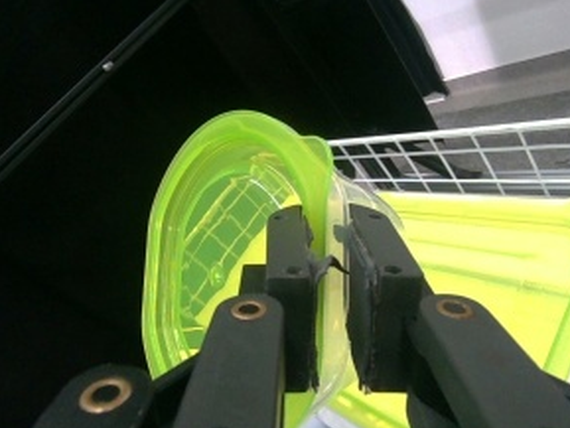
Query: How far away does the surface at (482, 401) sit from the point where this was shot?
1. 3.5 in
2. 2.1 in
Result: 2
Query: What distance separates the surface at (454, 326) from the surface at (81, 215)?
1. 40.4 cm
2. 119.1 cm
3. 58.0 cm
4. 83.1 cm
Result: 2
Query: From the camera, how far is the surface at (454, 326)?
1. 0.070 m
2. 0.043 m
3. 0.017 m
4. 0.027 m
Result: 1
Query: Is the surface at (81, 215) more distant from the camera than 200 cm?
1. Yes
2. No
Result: 2
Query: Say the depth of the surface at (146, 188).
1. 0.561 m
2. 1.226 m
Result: 2
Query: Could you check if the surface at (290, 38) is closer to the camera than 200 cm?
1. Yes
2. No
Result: 1
